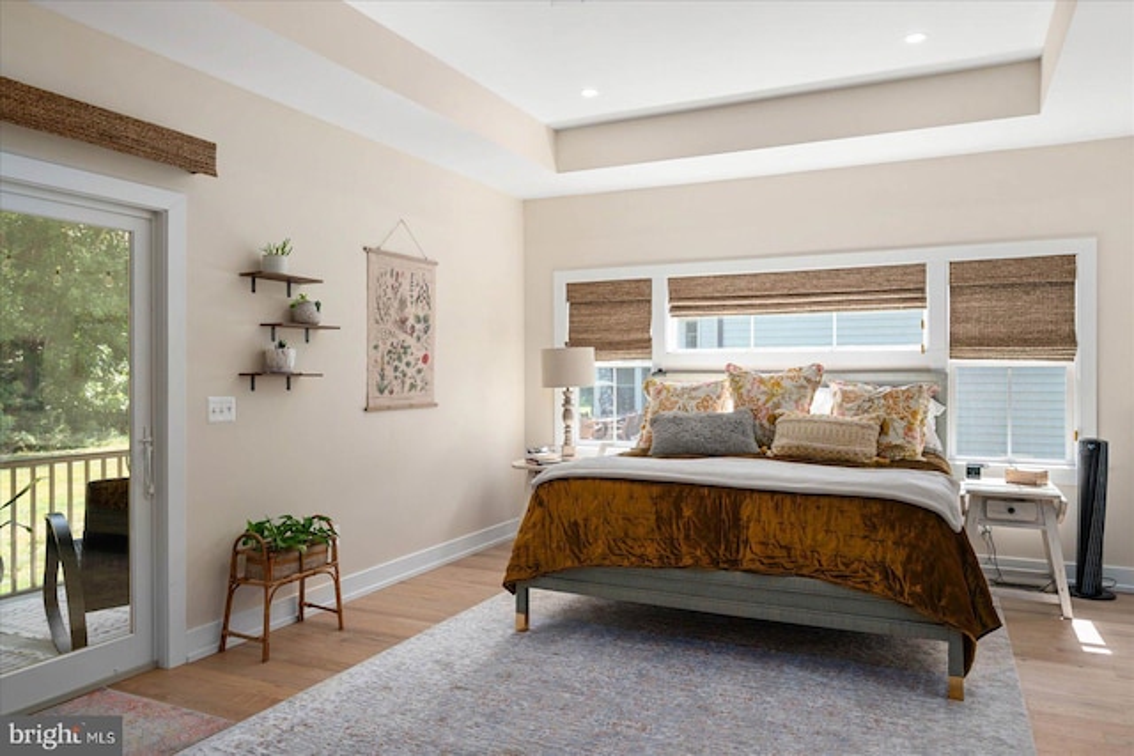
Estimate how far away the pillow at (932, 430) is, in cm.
469.5
